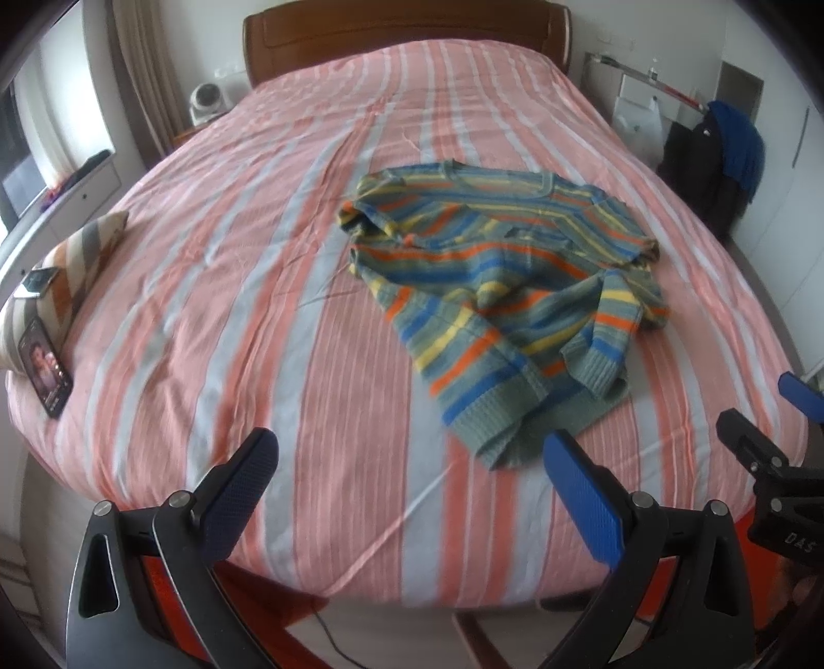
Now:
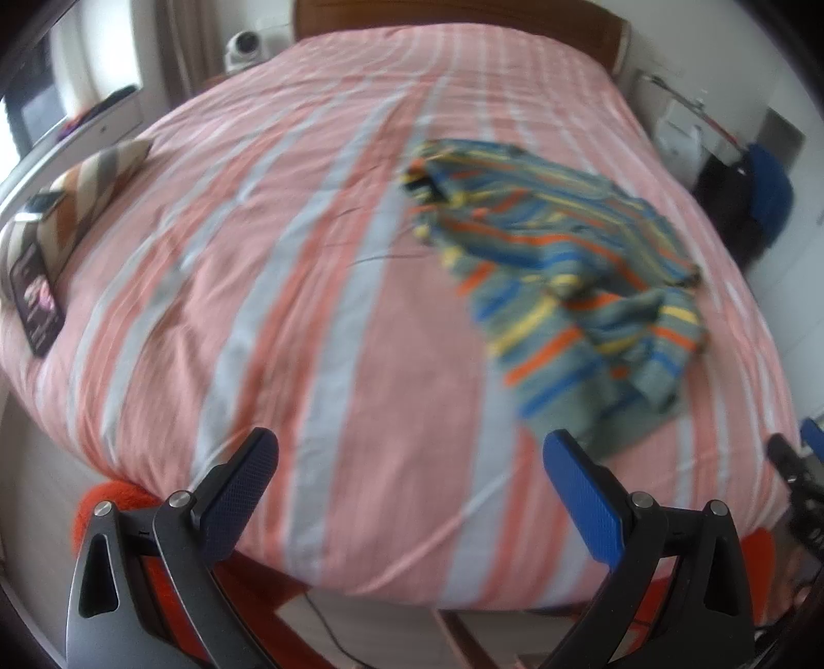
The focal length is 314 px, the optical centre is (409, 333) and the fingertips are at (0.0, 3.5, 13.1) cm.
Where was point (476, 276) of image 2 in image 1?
[398, 301]
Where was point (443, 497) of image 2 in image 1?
[385, 501]
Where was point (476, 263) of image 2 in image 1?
[396, 291]
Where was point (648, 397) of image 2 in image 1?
[587, 386]
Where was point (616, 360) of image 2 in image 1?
[551, 355]
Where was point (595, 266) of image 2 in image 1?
[521, 267]
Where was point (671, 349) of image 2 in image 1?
[609, 333]
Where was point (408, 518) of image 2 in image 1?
[356, 522]
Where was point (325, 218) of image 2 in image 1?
[276, 269]
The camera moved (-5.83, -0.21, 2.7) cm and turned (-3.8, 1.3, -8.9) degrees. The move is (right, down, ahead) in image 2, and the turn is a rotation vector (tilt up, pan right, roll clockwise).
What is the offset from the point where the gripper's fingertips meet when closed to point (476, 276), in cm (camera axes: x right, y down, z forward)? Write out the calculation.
In image 1: (398, 301)
Lens distortion: small
With the camera's turn undone = (398, 301) rotated by (3.8, -1.3, 8.9) degrees = (398, 278)
Shift in x = 398 - 476 = -78 px
Pixels from centre = 398 - 409 = -11 px
Depth = (focal length * move right - pixels from centre * move ahead) / shift = (314 * (-5.83) - (-11) * 2.7) / (-78) = (-1830.62 - (-29.7)) / (-78) = -1800.92 / (-78) = 23.1 cm
Right of the camera ≈ 5.1 cm
Down from the camera ≈ -4.3 cm
Offset = (right, down, depth) - fingertips = (5.1, -4.3, 23.1) - (0.0, 3.5, 13.1) = (5.1, -7.8, 10.0) cm
Is that point where the fingertips would close? no
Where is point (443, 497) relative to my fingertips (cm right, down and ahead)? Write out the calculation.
In image 1: (385, 501)
Lens distortion: too large to triangulate
Depth ≈ 17.0 cm
Right of the camera ≈ 2.1 cm
Down from the camera ≈ 9.9 cm
Offset = (right, down, depth) - fingertips = (2.1, 9.9, 17.0) - (0.0, 3.5, 13.1) = (2.1, 6.4, 3.9) cm
Is that point where the fingertips would close? no
